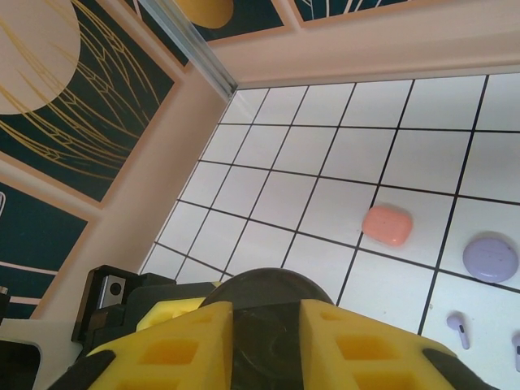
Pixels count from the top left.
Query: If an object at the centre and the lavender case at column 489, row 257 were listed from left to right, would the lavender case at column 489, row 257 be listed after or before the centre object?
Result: after
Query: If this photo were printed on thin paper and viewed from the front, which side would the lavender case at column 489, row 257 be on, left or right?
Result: right
